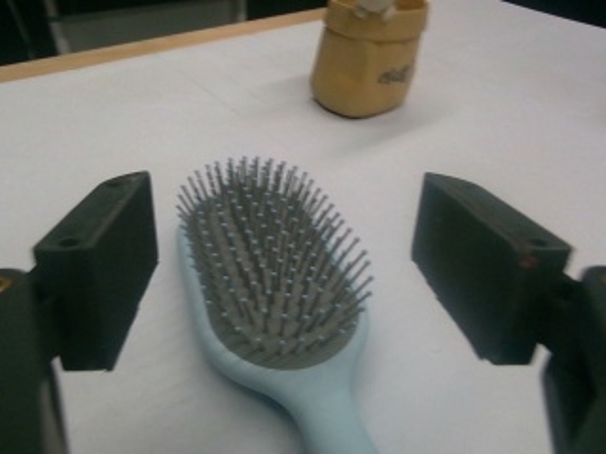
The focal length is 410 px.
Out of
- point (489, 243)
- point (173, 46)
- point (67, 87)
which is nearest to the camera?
point (489, 243)

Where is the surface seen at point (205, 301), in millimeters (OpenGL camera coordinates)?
(-39, -30, -161)

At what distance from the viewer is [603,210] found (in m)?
0.27

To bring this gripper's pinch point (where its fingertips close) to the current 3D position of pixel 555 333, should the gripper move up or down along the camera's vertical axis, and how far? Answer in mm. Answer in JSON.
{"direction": "down", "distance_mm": 24}

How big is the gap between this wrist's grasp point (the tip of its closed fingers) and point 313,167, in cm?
17.3

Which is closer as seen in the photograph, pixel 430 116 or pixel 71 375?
pixel 71 375

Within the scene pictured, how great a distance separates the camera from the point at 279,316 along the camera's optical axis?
15.4 centimetres

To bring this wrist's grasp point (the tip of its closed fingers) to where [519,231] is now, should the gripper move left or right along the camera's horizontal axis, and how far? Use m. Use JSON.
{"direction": "right", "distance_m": 0.047}

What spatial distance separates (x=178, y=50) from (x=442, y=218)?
0.40 metres

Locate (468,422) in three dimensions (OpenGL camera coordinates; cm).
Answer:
(6.2, -7.3, -15.9)

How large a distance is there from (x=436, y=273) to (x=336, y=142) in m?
0.21

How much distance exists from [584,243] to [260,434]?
0.21 metres

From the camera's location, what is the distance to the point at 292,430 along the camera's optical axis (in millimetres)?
149

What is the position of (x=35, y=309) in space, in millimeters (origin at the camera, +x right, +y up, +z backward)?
(-45, -14, -65)

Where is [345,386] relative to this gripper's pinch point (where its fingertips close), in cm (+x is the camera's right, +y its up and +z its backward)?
(1.9, -6.1, -3.8)

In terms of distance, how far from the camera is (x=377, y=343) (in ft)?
0.59

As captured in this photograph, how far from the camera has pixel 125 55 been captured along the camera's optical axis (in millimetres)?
425

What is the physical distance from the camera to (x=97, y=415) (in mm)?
144

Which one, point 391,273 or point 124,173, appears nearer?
point 391,273

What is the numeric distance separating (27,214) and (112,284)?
0.18 metres

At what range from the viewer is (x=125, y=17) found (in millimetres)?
1552

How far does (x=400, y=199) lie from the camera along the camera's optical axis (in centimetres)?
25.9

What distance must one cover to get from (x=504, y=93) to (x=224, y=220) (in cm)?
32.9

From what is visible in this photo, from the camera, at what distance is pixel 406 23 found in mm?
297

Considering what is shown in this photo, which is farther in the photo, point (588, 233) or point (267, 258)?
point (588, 233)

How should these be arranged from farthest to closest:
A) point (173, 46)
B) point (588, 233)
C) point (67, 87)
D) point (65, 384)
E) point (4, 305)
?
point (173, 46) > point (67, 87) > point (588, 233) > point (65, 384) > point (4, 305)

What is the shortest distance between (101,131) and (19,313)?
26.4 cm
